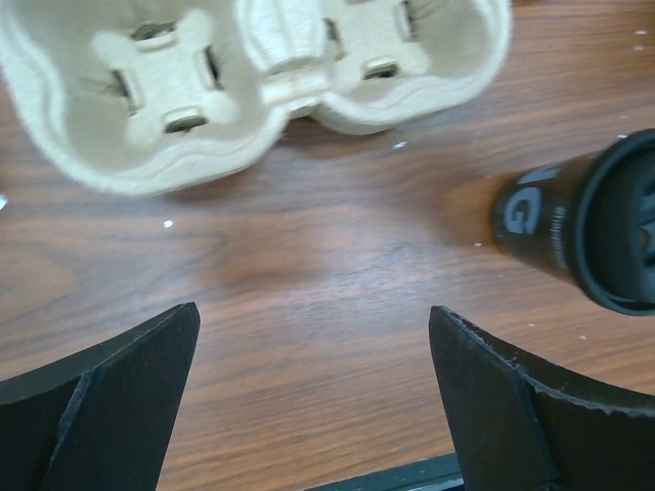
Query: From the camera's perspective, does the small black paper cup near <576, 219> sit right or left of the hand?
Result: right
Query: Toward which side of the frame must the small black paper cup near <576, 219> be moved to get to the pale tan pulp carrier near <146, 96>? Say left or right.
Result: left
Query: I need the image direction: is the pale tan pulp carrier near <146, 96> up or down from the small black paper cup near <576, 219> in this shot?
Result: up
